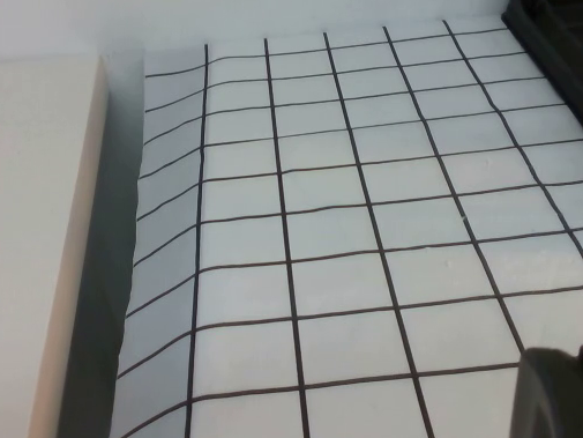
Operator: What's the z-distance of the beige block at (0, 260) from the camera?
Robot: ~38.4 cm
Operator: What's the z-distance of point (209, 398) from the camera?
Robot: ~29.8 cm
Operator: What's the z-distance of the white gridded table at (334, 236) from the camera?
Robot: ~37.2 cm
